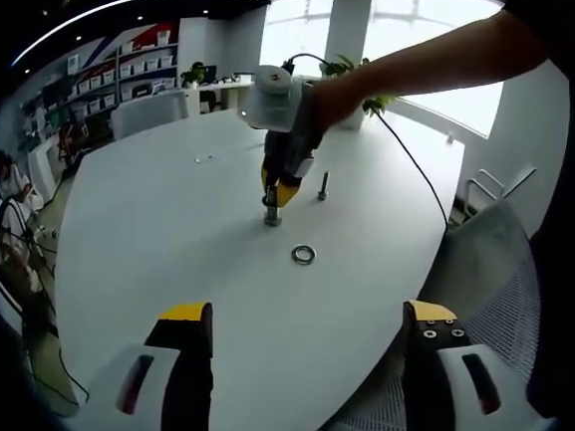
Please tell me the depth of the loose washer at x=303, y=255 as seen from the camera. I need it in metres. Approximately 0.306 metres.
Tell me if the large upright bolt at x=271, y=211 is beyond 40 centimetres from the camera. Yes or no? No.
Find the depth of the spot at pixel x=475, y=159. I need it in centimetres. Approximately 154.2 centimetres.
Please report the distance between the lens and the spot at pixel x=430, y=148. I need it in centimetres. Approximately 88.0 centimetres.
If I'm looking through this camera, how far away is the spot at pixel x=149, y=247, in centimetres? Approximately 28.9 centimetres.
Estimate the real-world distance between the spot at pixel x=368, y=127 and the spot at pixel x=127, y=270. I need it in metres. Approximately 1.142 metres.
